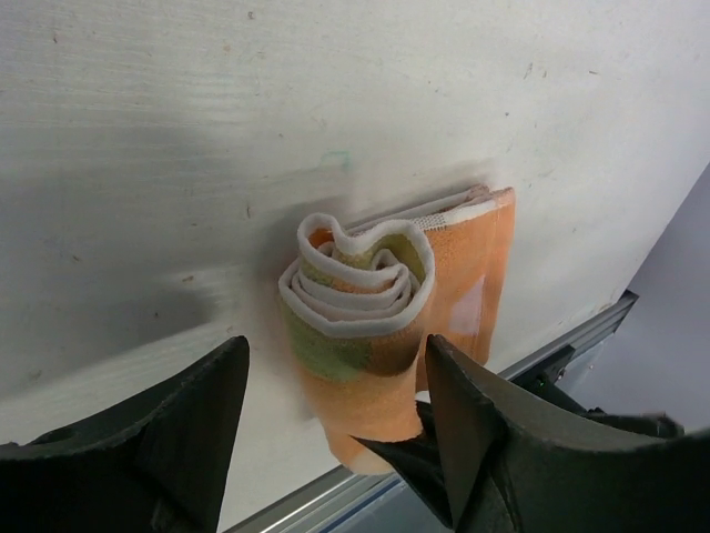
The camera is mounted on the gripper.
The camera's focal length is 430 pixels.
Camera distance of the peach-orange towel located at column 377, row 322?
~137 millimetres
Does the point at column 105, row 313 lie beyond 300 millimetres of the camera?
No
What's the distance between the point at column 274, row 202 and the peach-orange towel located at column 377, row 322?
~53 millimetres
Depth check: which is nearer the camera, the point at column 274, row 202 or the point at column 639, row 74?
The point at column 274, row 202
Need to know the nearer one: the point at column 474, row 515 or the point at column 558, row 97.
The point at column 474, row 515
